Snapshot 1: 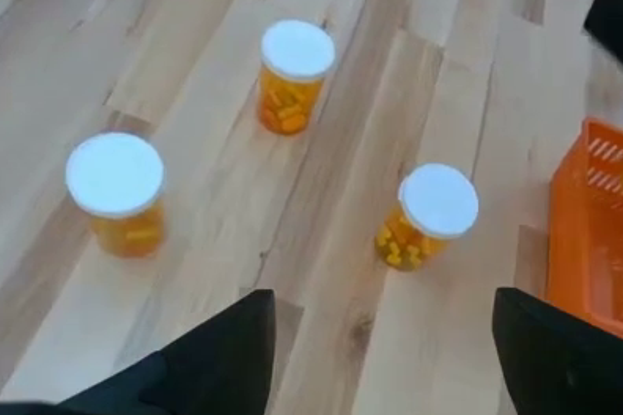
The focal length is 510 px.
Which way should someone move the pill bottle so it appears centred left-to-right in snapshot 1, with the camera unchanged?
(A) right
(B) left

B

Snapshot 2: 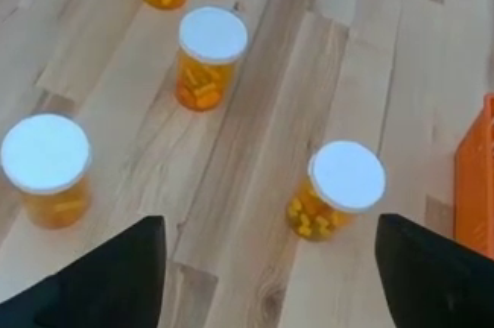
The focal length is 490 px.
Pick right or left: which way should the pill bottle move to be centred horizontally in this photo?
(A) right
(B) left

B

